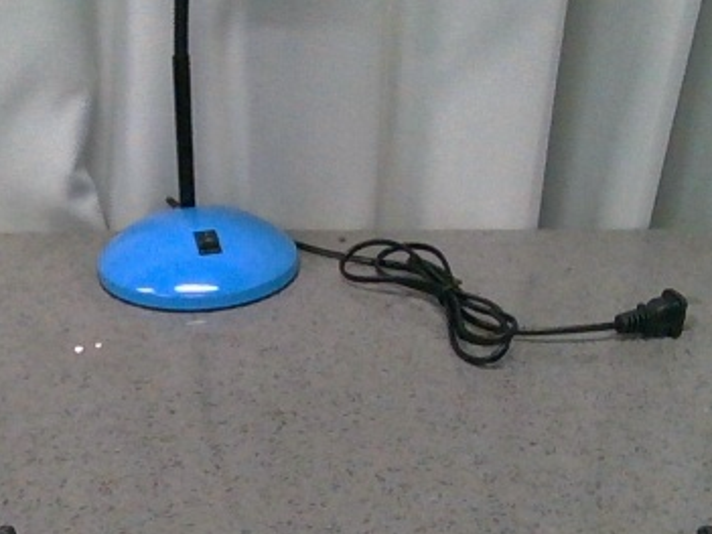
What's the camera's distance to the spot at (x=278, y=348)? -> Roughly 48.1 centimeters.
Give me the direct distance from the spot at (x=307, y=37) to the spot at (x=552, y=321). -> I get 26.4 centimeters.
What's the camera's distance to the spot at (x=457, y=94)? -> Looks like 64.0 centimeters.
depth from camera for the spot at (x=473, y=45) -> The camera is 62.3 centimeters from the spot at (x=473, y=45).
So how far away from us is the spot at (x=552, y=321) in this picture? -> Somewhere near 52.7 centimeters.
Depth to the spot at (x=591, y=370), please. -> That's 47.2 centimeters.
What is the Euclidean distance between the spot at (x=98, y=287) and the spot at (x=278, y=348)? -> Estimated: 15.5 centimeters.
